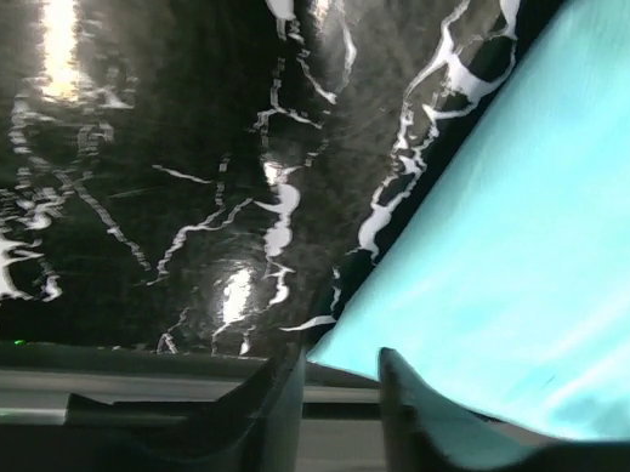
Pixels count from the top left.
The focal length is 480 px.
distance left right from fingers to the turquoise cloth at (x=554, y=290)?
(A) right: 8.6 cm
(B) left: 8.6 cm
A
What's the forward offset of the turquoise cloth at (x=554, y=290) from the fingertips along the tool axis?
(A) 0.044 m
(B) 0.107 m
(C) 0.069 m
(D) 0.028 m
A
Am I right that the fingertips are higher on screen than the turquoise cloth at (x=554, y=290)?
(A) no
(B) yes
A
